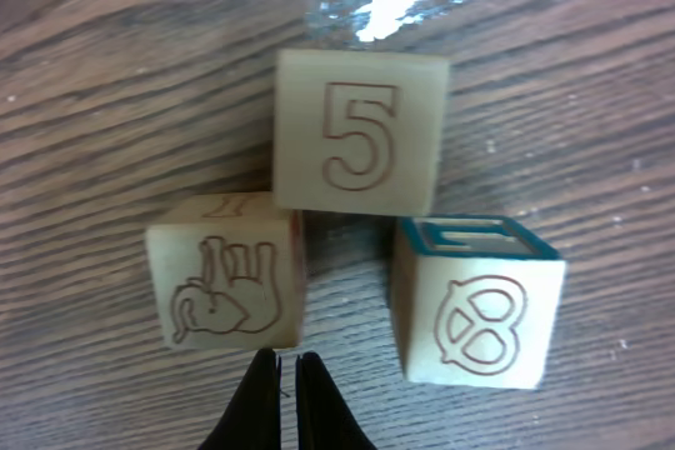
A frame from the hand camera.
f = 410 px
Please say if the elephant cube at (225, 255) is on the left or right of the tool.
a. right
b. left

b. left

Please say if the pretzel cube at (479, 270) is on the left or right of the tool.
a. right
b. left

a. right

